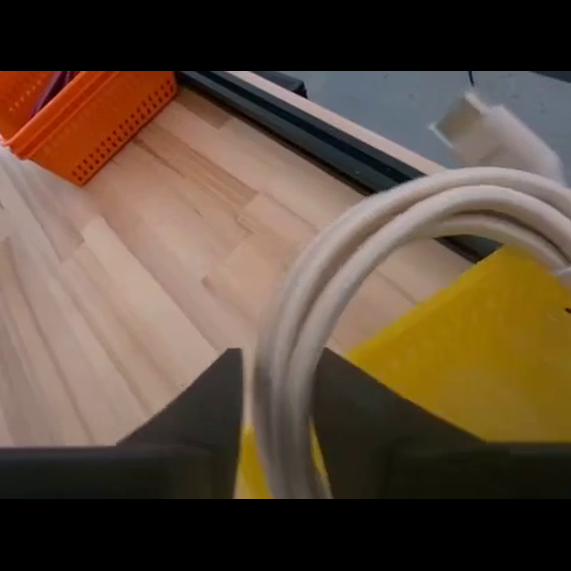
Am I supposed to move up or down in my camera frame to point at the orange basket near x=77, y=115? up
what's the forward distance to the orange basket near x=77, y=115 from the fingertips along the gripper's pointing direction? approx. 24.0 centimetres
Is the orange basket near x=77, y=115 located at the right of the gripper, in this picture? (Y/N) N
